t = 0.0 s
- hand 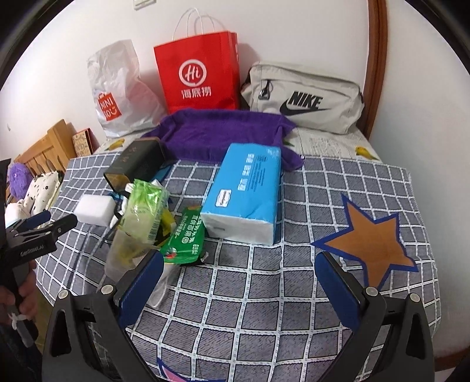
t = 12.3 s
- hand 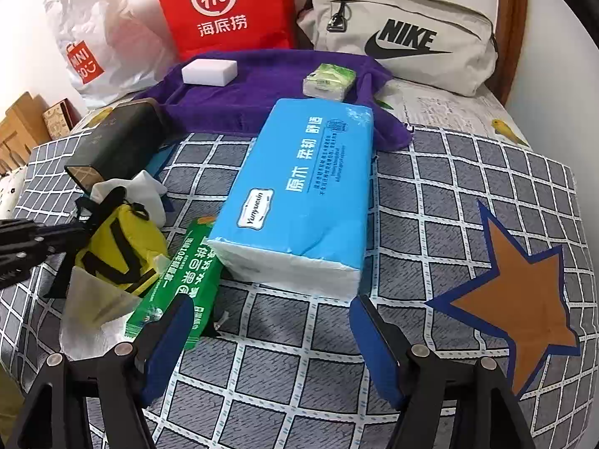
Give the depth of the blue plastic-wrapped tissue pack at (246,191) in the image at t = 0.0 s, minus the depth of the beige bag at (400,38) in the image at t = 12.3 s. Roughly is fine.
-0.05 m
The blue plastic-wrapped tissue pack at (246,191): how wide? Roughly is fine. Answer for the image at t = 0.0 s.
around 0.09 m
